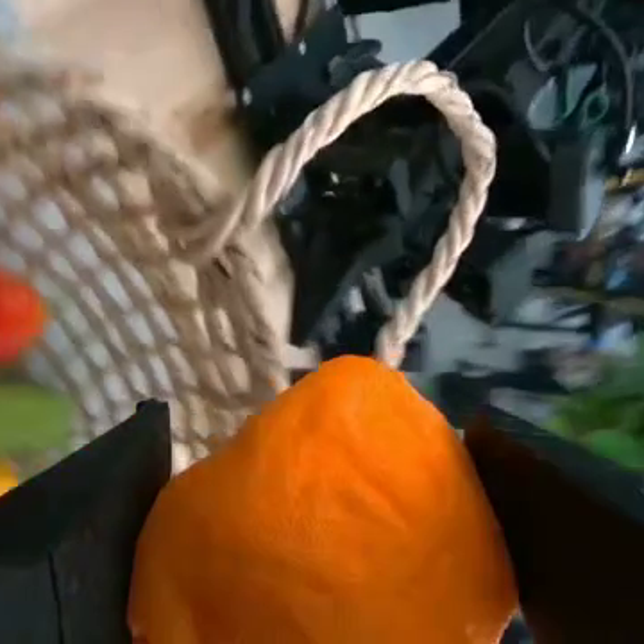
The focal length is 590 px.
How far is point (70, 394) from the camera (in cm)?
34.4
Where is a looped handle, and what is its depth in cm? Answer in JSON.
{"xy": [374, 179], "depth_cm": 30.3}
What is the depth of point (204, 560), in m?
0.077
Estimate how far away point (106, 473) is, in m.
0.075
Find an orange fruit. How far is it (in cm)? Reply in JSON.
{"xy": [319, 510], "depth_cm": 7.8}
